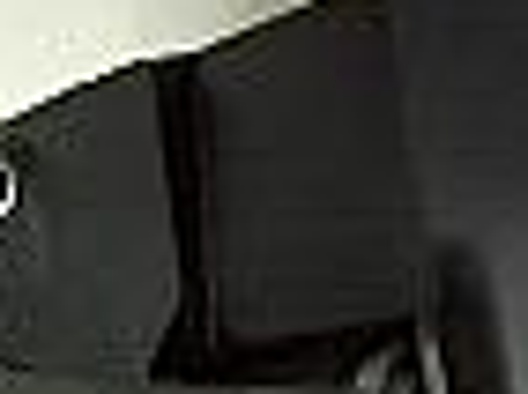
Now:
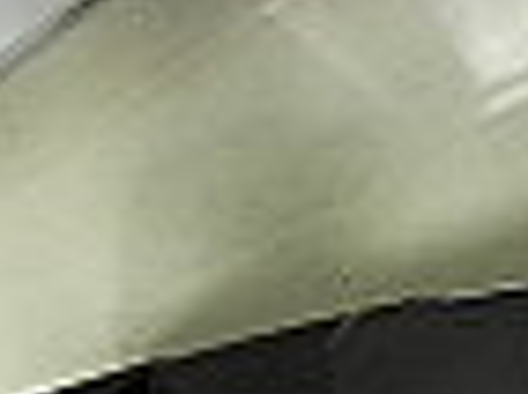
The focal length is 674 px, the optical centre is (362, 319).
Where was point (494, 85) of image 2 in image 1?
out of view
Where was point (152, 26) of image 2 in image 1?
out of view
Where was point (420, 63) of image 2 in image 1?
out of view
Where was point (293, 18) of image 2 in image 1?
out of view
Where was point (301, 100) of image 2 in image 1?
out of view
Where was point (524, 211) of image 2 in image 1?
out of view
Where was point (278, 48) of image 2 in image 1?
out of view
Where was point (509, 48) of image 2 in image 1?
out of view
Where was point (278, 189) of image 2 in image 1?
out of view
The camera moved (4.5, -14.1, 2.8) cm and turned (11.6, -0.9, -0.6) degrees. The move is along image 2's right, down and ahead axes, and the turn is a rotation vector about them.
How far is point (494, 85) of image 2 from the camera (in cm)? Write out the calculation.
In image 1: out of view, so can't triangulate
Depth ≈ 66.1 cm
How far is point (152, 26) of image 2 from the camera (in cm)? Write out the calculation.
In image 1: out of view, so can't triangulate
Depth ≈ 84.8 cm
